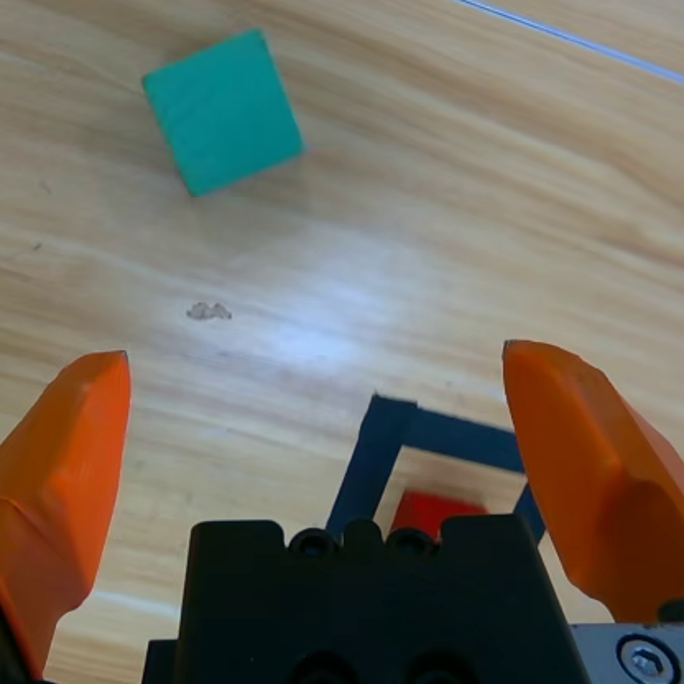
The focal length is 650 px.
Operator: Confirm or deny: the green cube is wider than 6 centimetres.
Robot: No.
